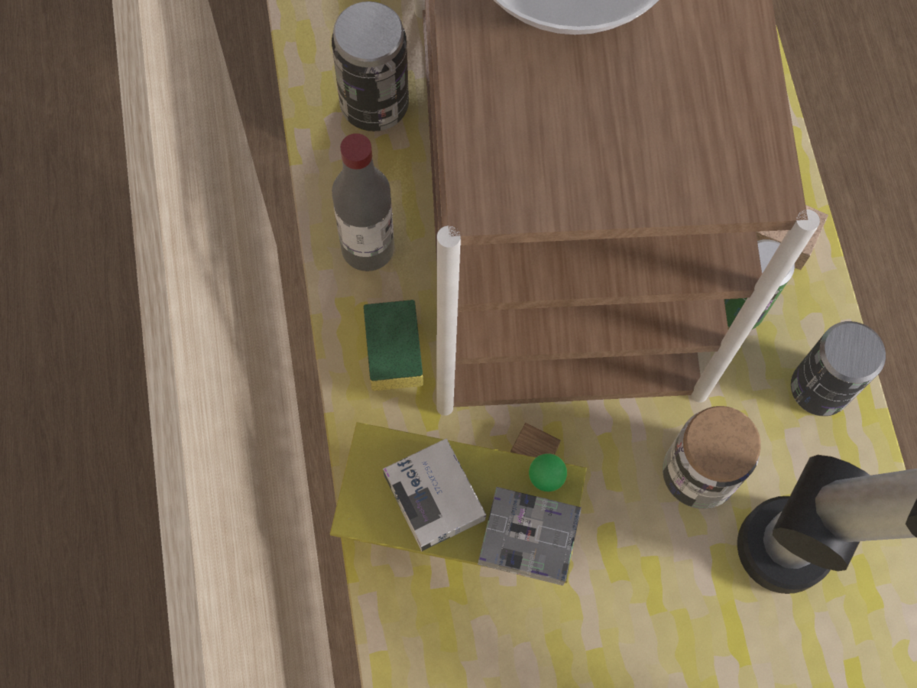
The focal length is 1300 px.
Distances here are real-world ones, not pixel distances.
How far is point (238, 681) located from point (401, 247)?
0.603m

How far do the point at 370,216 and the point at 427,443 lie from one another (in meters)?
0.238

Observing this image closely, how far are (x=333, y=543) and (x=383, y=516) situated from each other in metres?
1.007

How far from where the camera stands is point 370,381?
1.408 metres

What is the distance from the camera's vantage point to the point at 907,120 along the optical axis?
254.9cm

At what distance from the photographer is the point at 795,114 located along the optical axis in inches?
60.20

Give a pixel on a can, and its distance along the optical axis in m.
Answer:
(837, 368), 1.292 m

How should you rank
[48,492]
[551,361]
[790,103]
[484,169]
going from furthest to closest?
[48,492] → [790,103] → [551,361] → [484,169]

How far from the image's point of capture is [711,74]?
3.410 ft

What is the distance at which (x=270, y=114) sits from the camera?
8.302 ft

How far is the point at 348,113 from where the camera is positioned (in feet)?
4.890

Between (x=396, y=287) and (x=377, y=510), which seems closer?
(x=377, y=510)

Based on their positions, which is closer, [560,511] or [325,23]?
[560,511]

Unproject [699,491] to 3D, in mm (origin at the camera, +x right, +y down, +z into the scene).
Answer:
(241, 147, 1300)

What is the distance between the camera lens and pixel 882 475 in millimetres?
1098

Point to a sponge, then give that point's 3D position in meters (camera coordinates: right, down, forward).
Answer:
(393,345), at (-0.069, 0.001, 1.379)

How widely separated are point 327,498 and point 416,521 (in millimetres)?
1059

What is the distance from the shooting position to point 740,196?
1.003 meters

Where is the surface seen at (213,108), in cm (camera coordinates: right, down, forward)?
(-28.9, -27.8, 153.9)
